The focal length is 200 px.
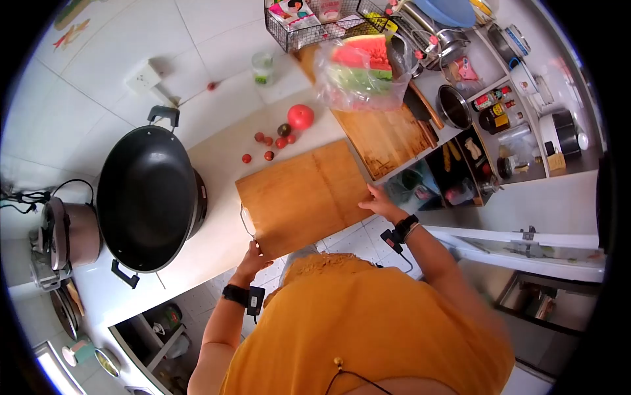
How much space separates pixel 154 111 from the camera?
0.348m

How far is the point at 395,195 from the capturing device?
1.205 meters

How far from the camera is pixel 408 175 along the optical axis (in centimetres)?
114.0

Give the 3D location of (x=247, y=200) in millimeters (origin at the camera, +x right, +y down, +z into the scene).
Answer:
(-162, -6, 557)

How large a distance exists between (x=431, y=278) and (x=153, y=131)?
719 millimetres

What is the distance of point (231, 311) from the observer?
1.215ft

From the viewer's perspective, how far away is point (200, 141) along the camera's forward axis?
598 mm

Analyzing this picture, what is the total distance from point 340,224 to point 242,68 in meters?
0.653

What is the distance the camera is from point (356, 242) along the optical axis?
1331 mm

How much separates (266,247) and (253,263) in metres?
0.082

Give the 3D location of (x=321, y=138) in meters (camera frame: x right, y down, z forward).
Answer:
(0.053, -0.196, 0.591)

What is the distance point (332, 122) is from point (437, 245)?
467 mm

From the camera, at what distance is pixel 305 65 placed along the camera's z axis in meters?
0.609

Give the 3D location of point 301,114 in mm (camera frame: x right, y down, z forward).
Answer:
(-9, -254, 543)

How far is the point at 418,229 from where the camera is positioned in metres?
0.404

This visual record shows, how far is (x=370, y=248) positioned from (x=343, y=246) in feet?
0.660

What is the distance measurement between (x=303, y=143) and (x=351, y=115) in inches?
7.44

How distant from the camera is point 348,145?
598 mm
